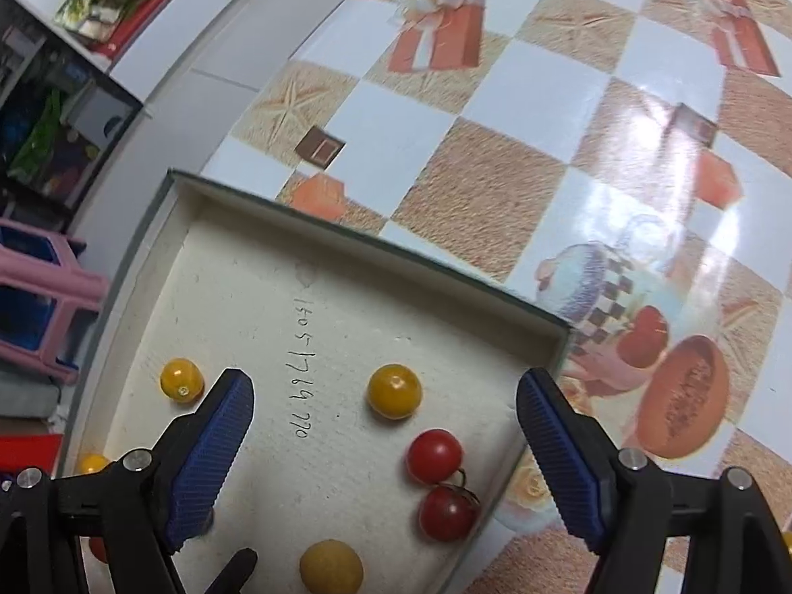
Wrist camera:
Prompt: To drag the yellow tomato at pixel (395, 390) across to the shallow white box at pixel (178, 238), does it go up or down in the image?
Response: up

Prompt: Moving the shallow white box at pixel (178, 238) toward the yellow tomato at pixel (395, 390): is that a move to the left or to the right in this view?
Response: right

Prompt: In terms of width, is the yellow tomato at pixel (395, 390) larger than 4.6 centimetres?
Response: No

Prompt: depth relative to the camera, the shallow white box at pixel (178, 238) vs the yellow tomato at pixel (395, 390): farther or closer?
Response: farther

